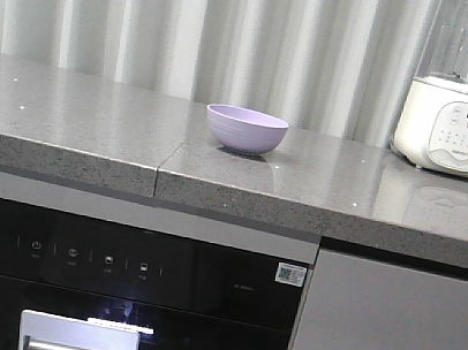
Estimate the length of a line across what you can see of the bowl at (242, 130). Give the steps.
True size ≈ 12.0 cm
Opposite edges: (207, 120), (280, 141)
Apparent size = sqrt((280 - 207)^2 + (141 - 120)^2) = 76 px
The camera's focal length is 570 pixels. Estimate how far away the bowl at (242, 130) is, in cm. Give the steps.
Distance from the camera = focal length * true size / apparent size = 570 * 12.0 / 76 = 90.0 cm
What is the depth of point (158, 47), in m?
1.33
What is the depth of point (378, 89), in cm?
138.1
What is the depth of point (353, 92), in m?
1.34
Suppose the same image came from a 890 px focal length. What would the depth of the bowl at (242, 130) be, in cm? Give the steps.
Distance from the camera = focal length * true size / apparent size = 890 * 12.0 / 76 = 140.5 cm
